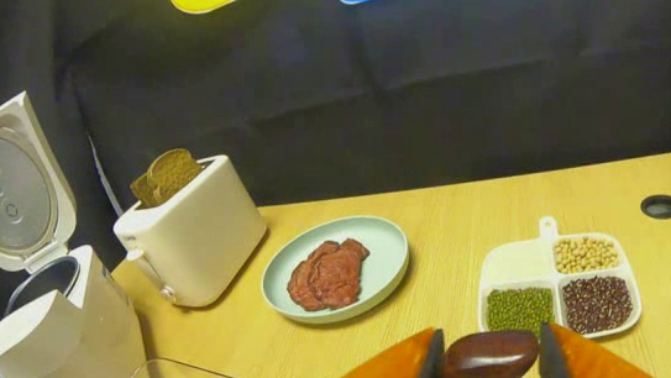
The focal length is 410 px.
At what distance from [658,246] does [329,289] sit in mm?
391

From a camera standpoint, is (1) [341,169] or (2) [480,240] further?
(1) [341,169]

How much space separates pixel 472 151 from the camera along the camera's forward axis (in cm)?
66.1

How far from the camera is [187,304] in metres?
0.565

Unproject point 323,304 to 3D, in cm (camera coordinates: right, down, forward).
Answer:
(-2.3, 15.6, 46.3)

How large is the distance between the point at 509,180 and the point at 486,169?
9.0 cm

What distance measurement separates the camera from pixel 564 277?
13.45 inches

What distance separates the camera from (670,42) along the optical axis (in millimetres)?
400

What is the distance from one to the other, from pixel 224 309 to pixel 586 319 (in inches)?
18.85

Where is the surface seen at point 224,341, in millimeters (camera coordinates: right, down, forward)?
(-167, 225, 484)

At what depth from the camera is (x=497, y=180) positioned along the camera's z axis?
0.596 metres

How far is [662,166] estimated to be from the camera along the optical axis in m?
0.433

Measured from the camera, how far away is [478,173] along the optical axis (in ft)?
2.221

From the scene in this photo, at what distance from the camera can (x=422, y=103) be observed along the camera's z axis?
661 millimetres

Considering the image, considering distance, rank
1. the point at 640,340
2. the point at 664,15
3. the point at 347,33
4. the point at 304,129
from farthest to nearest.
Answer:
1. the point at 304,129
2. the point at 347,33
3. the point at 664,15
4. the point at 640,340

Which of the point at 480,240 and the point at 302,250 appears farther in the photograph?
the point at 302,250

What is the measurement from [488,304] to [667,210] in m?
0.265

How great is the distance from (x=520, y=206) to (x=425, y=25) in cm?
36.8

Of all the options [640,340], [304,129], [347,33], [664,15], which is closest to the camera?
[640,340]

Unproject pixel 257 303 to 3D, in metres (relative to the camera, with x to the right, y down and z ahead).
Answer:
(-0.122, 0.180, 0.541)

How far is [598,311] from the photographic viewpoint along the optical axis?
0.934ft

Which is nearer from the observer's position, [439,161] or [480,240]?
[480,240]

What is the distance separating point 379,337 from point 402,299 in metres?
0.064
